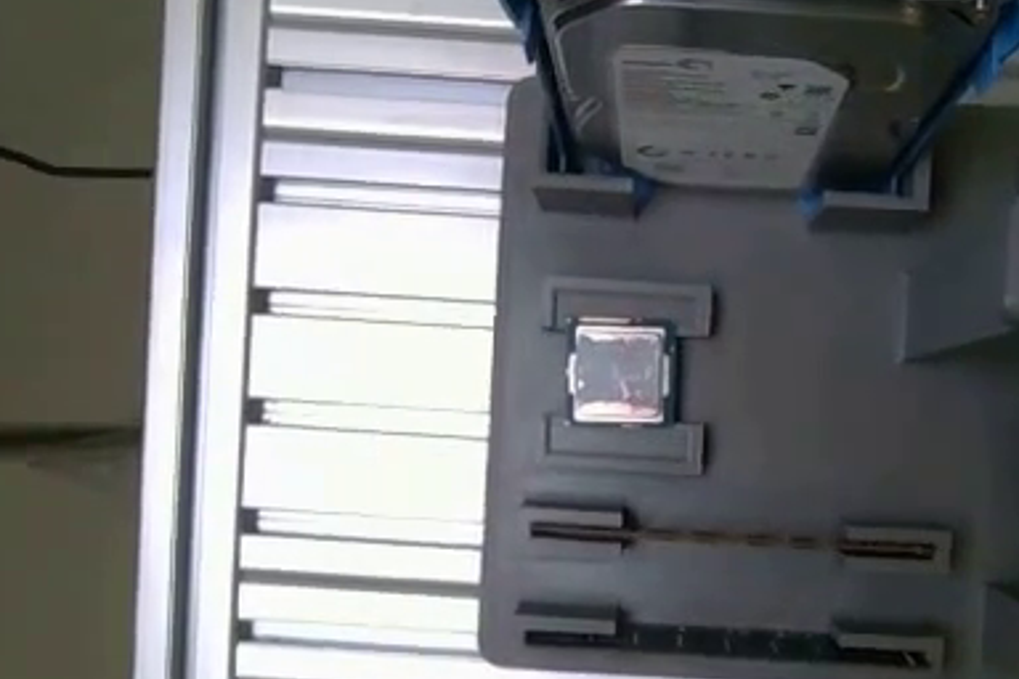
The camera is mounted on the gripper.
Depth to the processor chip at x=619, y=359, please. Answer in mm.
Seen from the camera, the processor chip at x=619, y=359 lies at a depth of 354 mm.

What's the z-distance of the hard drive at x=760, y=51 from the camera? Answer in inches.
The hard drive at x=760, y=51 has a depth from the camera of 9.5 in.

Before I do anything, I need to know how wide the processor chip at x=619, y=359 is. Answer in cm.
The width across the processor chip at x=619, y=359 works out to 3.5 cm.

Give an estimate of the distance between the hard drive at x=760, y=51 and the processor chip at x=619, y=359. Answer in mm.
In the real scene, the hard drive at x=760, y=51 and the processor chip at x=619, y=359 are separated by 133 mm, point to point.

